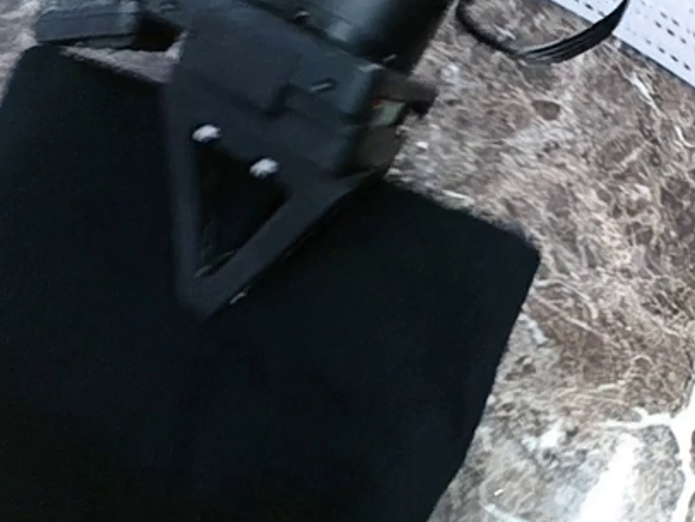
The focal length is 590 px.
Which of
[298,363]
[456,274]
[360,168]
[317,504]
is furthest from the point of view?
[456,274]

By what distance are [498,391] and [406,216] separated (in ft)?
0.273

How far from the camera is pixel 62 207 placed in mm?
240

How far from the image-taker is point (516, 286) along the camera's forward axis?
243 millimetres

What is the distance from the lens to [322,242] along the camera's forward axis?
0.241m

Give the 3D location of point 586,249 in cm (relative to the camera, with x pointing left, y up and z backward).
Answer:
(-11.1, 0.5, -25.9)

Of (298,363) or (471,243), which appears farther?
(471,243)

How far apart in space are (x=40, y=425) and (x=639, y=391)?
24.6cm

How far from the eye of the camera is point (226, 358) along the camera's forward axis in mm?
219

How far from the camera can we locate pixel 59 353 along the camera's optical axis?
21.2 centimetres

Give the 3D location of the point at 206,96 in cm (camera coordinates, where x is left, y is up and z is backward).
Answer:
(4.0, 4.6, -15.8)

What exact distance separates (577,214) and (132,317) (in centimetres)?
20.6

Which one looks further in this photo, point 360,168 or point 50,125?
point 50,125

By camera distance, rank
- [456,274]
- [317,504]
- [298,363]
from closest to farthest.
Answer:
[317,504]
[298,363]
[456,274]

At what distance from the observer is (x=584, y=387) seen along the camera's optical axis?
8.96 inches

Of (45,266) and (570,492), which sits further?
(45,266)

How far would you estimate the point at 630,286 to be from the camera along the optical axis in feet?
0.826

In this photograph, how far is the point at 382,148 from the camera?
0.511ft

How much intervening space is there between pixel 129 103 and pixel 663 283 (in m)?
0.270

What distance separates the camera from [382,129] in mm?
145

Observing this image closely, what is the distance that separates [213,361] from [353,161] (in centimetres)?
11.2

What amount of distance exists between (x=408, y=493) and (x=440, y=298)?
7.9cm

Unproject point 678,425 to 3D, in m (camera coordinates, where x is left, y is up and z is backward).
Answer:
(-0.144, -0.073, -0.222)
